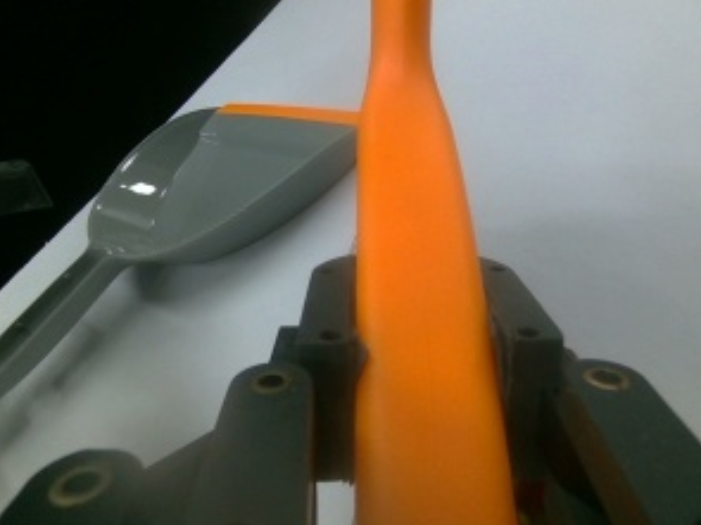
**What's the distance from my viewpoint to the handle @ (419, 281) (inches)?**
3.1

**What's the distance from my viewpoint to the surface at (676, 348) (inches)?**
5.7

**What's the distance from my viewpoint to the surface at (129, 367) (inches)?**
10.5

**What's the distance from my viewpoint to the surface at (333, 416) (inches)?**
3.0

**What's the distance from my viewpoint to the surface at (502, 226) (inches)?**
7.9

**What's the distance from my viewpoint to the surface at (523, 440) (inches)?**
3.0

